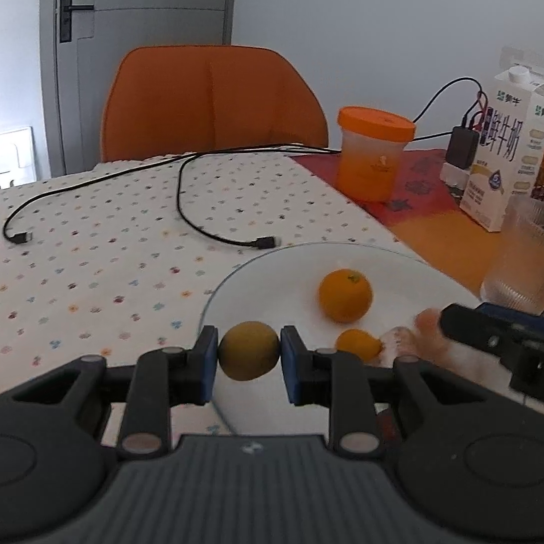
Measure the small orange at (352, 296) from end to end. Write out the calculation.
Real size ≈ 3.8 cm
Edges: (318, 296), (372, 296)
Size in pixels = 372 - 318 = 54 px
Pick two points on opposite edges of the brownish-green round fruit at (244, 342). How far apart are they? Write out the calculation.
Real size ≈ 2.1 cm
Edges: (235, 325), (261, 375)
Size in pixels = √((261 - 235)² + (375 - 325)²) = 56 px
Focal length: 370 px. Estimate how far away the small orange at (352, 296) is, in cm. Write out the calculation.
Distance from the camera = focal length · real size / size in pixels = 370 · 3.8 / 54 = 26.0 cm
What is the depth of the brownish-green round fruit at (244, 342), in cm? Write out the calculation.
Distance from the camera = focal length · real size / size in pixels = 370 · 2.1 / 56 = 13.9 cm
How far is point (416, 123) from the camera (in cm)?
86.4
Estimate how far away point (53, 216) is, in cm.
36.5
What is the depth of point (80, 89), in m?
1.387
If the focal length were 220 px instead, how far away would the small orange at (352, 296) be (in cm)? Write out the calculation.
Distance from the camera = focal length · real size / size in pixels = 220 · 3.8 / 54 = 15.5 cm
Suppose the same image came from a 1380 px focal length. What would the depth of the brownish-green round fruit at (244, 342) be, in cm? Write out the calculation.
Distance from the camera = focal length · real size / size in pixels = 1380 · 2.1 / 56 = 51.8 cm
